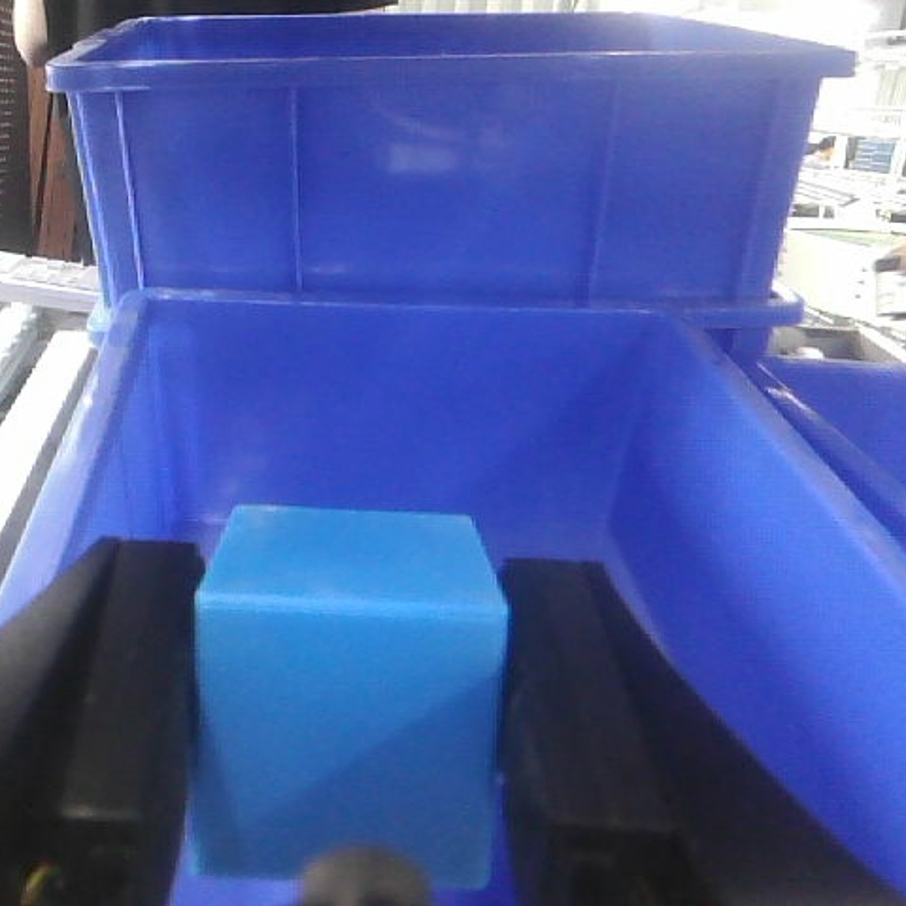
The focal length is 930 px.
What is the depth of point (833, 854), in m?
0.069
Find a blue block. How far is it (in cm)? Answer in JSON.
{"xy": [350, 699], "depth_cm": 10.7}
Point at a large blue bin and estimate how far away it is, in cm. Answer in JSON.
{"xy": [404, 406], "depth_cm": 60.6}
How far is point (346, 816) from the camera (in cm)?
11.1
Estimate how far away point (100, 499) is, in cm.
41.9
